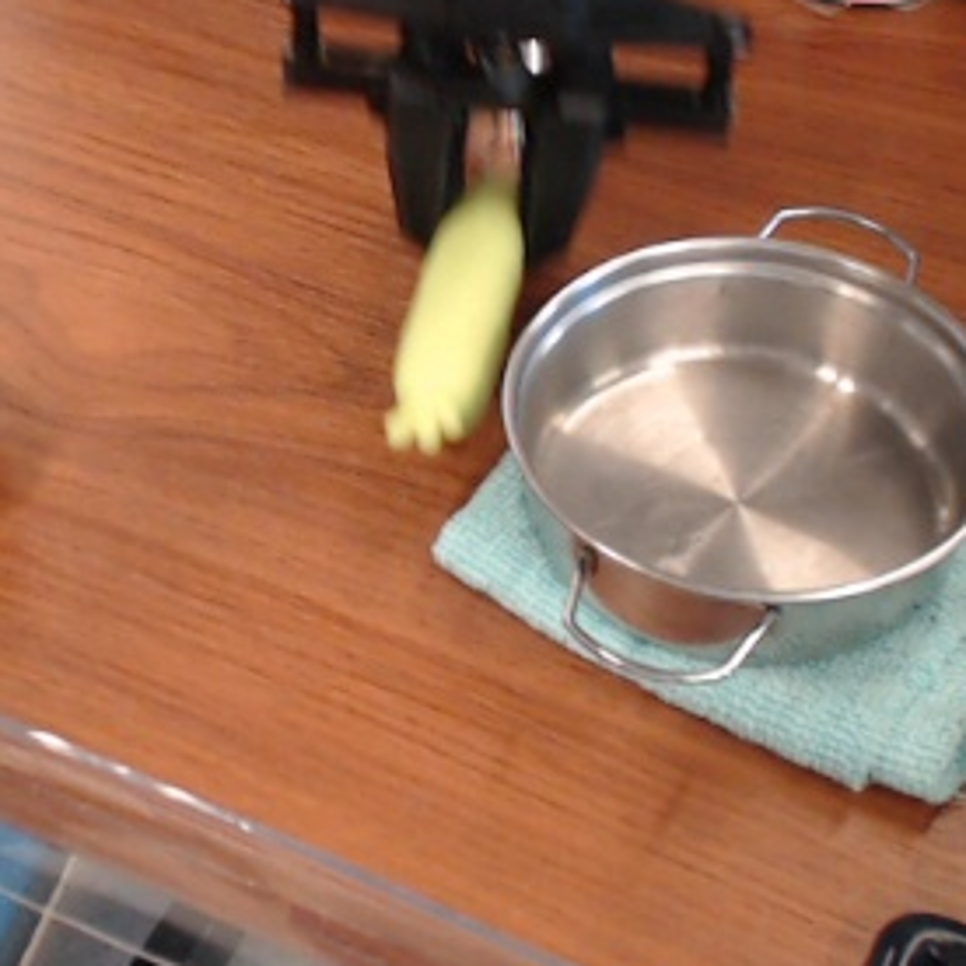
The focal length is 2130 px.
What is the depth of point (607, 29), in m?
0.452
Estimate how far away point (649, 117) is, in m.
0.471
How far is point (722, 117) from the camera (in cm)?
46.9
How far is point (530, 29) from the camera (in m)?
0.449
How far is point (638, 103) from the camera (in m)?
0.468
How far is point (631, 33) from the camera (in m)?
0.451
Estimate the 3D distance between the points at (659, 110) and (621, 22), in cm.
2.5
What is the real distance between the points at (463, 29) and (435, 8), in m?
0.008
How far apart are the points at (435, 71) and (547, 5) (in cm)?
3.4
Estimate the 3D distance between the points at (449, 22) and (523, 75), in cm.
2.6
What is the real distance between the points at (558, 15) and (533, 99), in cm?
2.9
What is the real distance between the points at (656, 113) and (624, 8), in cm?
2.6
